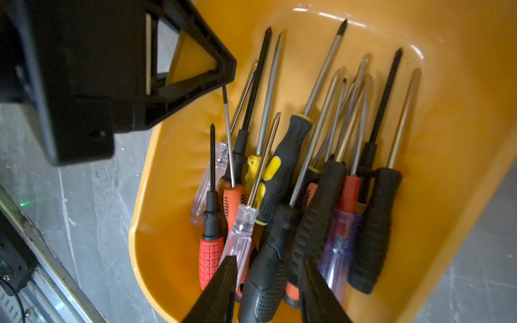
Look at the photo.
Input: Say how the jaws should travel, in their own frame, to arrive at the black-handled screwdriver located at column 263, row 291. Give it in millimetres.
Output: right 1 mm, down 37 mm, forward 9 mm
